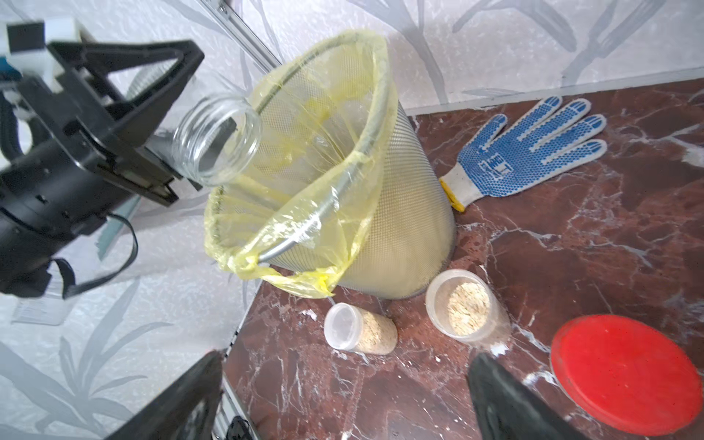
| Euclidean distance the tipped jar at column 217, row 141 to point column 371, row 331 | 291 millimetres |
| the red cap at column 625, row 373 distance from point column 483, row 213 | 250 millimetres |
| viewer distance to the red cap at column 625, row 373 | 164 millimetres |
| the tipped jar at column 217, row 141 distance from viewpoint | 199 millimetres |
